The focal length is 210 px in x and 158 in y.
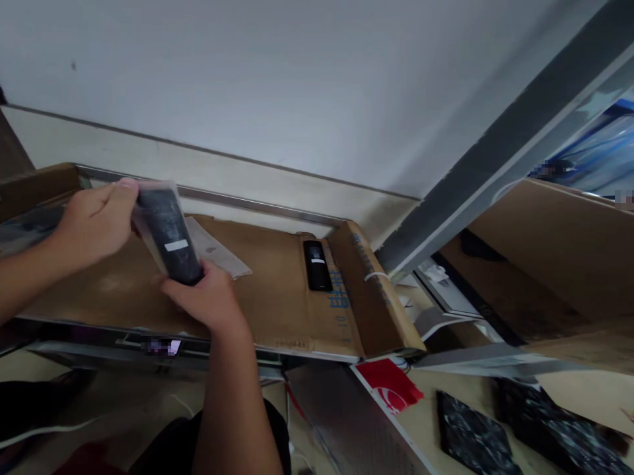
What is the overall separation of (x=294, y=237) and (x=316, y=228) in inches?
2.56

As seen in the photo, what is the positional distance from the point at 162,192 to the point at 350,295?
0.36 m

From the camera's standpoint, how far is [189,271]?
0.783 ft

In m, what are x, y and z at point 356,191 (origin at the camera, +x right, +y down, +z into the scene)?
(0.078, -0.132, 0.481)

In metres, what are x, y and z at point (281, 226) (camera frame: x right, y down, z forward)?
(-0.091, -0.037, 0.520)

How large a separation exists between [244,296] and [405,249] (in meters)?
0.29

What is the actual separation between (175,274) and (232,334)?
12.1 cm

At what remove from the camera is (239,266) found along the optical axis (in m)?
0.36

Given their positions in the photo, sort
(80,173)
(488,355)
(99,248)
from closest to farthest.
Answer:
(99,248) → (80,173) → (488,355)

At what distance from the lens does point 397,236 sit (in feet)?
1.38

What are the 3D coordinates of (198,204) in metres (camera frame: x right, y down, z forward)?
(-0.268, -0.100, 0.422)

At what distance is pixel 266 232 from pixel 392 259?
271 mm

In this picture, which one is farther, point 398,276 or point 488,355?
point 488,355

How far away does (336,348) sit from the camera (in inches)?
12.52

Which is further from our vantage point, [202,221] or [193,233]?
[202,221]

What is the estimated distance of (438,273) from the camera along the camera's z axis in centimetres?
51.2

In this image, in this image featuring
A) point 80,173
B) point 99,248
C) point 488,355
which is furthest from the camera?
point 488,355

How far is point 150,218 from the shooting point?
197 mm

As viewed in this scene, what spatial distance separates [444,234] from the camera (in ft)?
1.26

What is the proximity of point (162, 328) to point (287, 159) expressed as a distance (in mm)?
425

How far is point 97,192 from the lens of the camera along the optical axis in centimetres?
14.8

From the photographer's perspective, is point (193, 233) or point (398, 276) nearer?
point (193, 233)

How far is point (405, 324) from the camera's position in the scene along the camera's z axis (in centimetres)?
29.5
